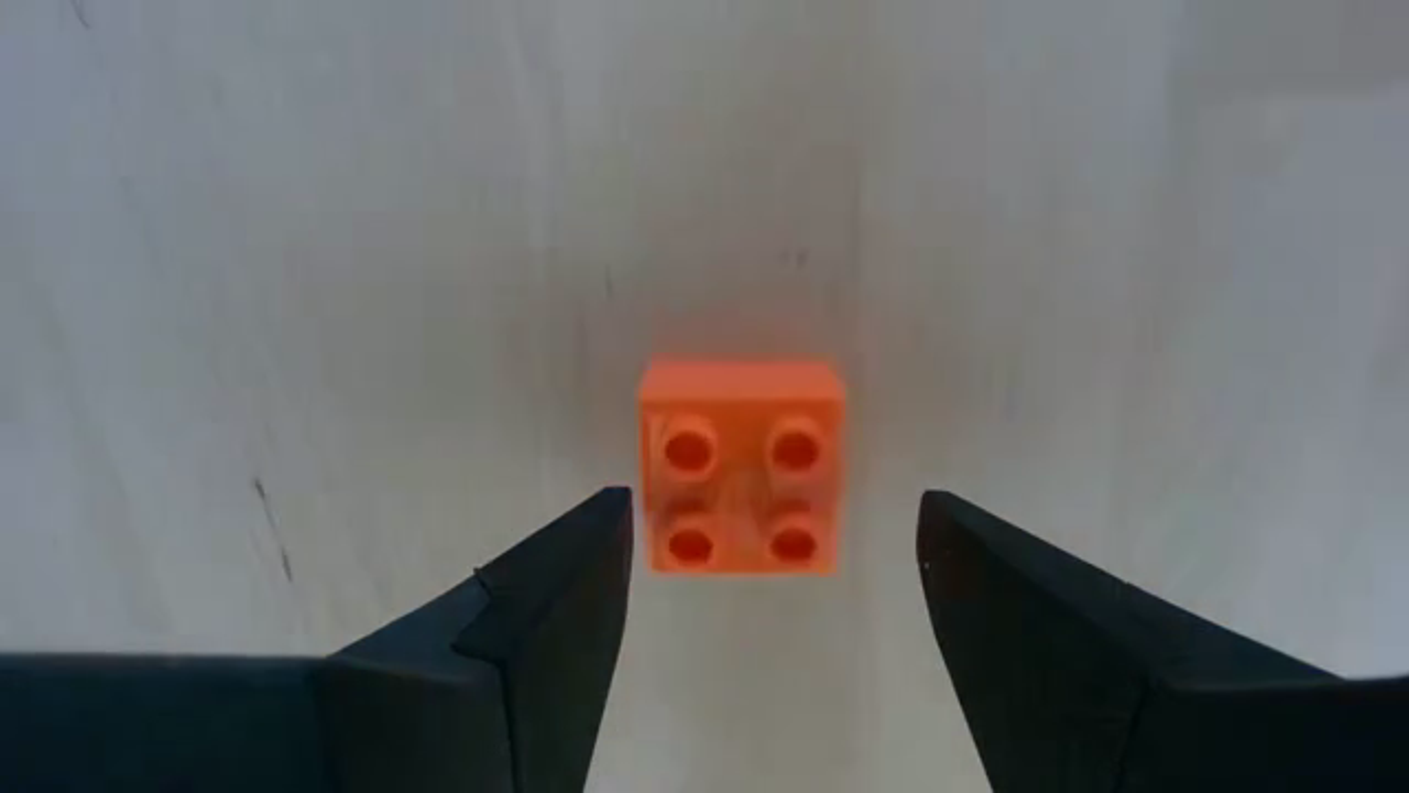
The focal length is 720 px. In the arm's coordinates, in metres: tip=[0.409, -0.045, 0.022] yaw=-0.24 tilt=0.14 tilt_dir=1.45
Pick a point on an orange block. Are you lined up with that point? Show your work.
Orange block: at (740, 419)
Spot straight below the gripper: (777, 527)
Gap right in the image ≈ -0.005 m
Gap up in the image ≈ 0.017 m
Image right, in the arm's axes = (cos(yaw), sin(yaw)) = (cos(-0.24), sin(-0.24)) = (0.971, -0.238)
Image up, in the arm's axes = (-sin(yaw), cos(yaw)) = (0.238, 0.971)
Move = gap right × image right + gap up × image up = -0.005 × (0.971, -0.238) + 0.017 × (0.238, 0.971) = (-0.001, 0.018) m
Goal = tip + move = (0.409, -0.045) + (-0.001, 0.018) = (0.408, -0.027) m
Length of the move = √((-0.001)² + 0.018²) = 0.018 m
Lined up (within 0.02 m)? 0.018 < 0.02, so yes
